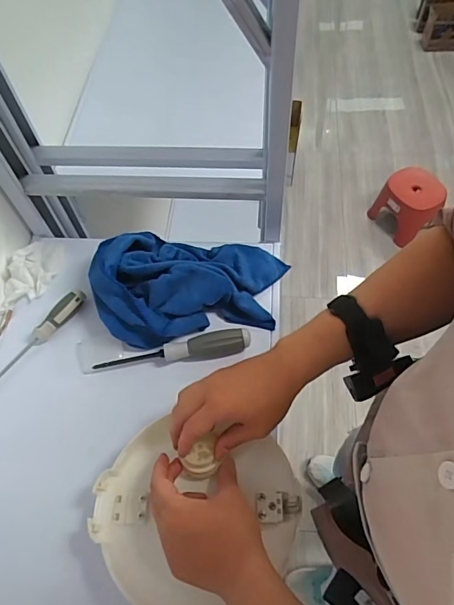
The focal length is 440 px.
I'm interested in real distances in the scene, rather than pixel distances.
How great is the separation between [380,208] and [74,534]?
5.563ft

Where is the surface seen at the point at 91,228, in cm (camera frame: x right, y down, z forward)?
(-33.7, -18.4, 108.6)

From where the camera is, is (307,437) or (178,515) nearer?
(178,515)

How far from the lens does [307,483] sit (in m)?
1.40

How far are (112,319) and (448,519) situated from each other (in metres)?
0.46

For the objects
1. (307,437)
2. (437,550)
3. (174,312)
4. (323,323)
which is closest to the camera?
(437,550)

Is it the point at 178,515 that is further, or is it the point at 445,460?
the point at 178,515

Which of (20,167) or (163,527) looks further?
(20,167)

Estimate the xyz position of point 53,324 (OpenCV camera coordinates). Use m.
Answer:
(-0.246, 0.032, 0.619)

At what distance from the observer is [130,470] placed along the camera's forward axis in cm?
49.9

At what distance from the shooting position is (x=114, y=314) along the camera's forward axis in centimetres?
59.1

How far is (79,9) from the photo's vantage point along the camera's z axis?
0.68m

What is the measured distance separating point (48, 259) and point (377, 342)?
0.51m

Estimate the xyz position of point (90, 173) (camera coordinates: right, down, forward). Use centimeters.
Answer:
(-20.9, -19.8, 66.7)

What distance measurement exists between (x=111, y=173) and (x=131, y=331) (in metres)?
0.25

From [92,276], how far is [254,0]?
381mm

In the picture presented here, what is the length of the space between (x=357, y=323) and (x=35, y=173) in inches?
20.98

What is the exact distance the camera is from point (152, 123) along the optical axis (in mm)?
847

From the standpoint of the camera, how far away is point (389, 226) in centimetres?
187.1

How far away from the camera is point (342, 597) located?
36.9cm

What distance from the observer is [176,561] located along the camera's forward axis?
421 millimetres

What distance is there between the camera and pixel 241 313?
0.62 m

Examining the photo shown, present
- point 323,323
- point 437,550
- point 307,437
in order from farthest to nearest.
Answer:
point 307,437
point 323,323
point 437,550
